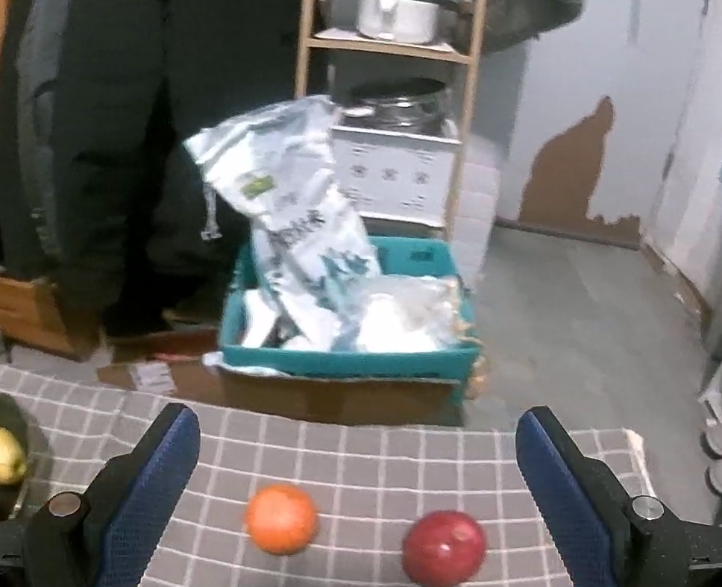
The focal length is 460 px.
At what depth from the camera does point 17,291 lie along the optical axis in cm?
84.3

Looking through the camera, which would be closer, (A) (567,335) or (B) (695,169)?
(A) (567,335)

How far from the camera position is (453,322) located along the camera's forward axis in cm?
58.8

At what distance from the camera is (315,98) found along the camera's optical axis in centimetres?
62.5

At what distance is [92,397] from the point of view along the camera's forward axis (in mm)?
448

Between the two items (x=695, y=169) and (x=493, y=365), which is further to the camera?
(x=695, y=169)

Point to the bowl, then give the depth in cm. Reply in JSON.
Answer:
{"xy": [21, 428], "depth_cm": 37.4}

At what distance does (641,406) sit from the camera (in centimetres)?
101.1

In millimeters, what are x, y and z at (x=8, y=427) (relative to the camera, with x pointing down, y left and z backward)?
(152, 396, -390)

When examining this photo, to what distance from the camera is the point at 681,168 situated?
1.431 metres

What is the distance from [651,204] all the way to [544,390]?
110.9cm

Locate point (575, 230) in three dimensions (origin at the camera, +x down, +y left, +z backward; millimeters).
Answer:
(-256, -868, -1713)

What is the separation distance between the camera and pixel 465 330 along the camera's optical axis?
0.598 m

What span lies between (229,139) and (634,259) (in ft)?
5.519

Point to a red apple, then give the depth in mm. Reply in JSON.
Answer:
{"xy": [444, 549], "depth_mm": 325}

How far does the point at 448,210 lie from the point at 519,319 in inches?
23.02

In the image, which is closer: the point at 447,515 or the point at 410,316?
the point at 447,515

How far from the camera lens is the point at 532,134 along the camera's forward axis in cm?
150.7

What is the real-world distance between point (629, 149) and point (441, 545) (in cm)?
168.3
